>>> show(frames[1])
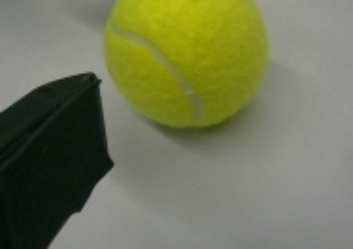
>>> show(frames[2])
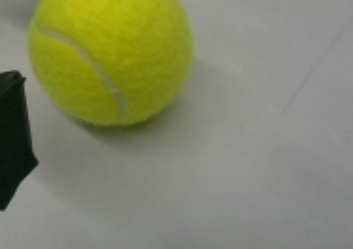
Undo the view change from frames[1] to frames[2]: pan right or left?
left
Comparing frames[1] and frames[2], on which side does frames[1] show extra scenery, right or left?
left
